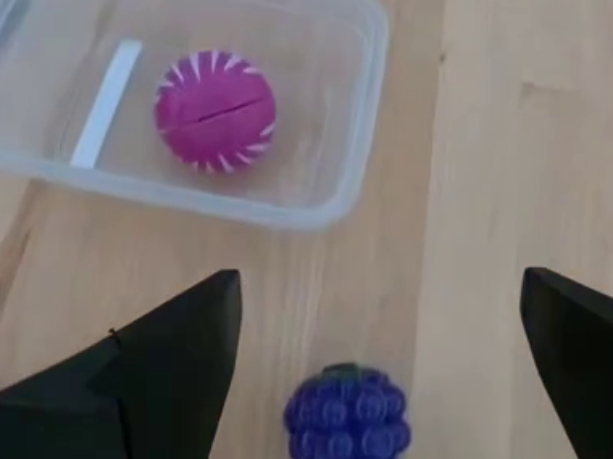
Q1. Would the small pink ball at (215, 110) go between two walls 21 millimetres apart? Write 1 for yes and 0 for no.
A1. 0

